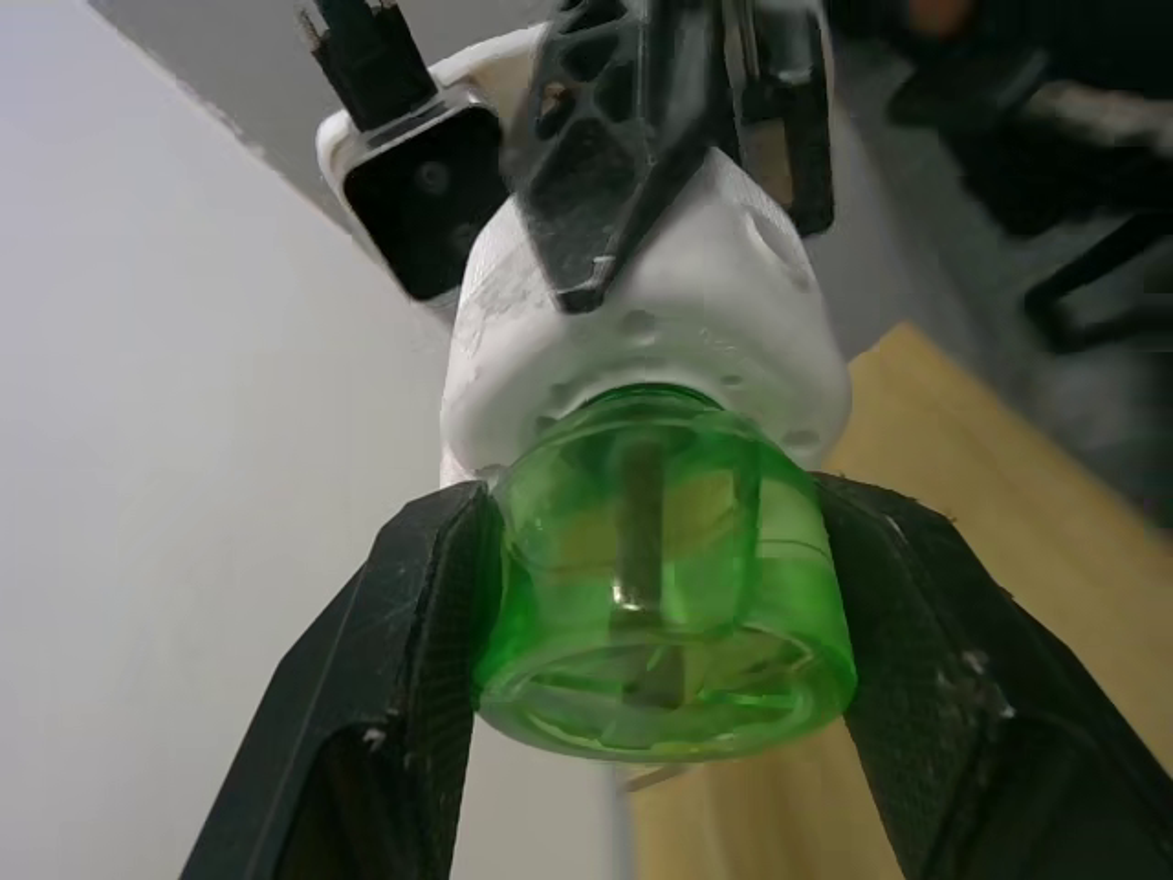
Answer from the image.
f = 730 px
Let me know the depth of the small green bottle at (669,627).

6.8 cm

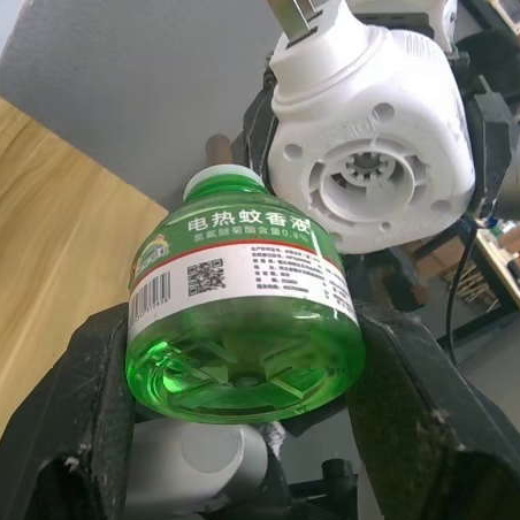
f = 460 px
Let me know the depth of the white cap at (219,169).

10.3 cm

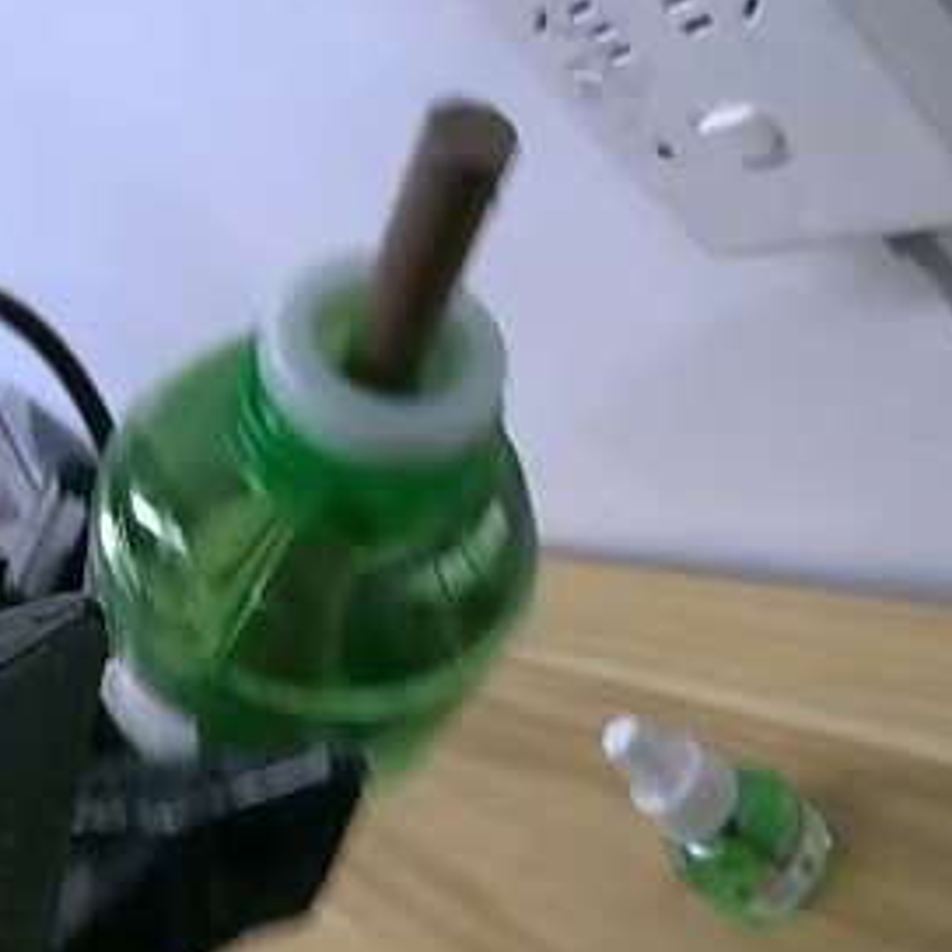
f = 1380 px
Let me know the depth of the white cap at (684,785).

40.5 cm

